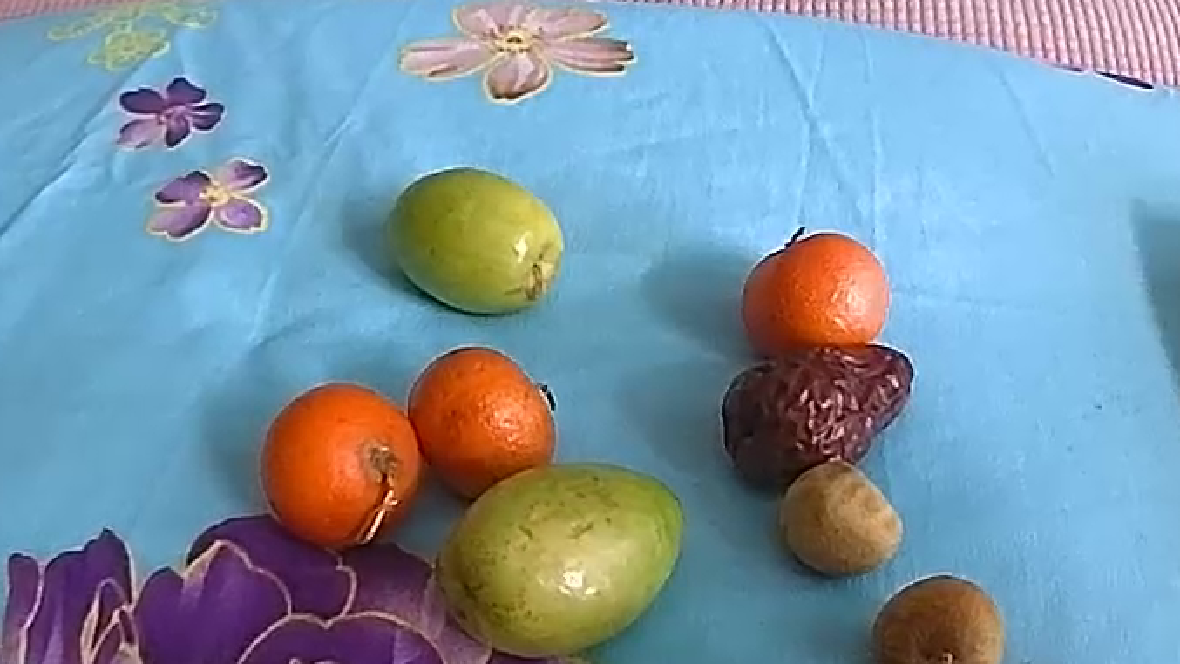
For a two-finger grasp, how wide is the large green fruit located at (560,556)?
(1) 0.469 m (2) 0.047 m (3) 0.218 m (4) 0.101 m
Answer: 2
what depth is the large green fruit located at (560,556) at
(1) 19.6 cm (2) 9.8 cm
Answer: 1
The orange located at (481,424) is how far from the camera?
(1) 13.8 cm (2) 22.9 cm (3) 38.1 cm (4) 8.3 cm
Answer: 2
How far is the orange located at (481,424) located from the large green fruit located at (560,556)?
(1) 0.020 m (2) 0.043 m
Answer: 2
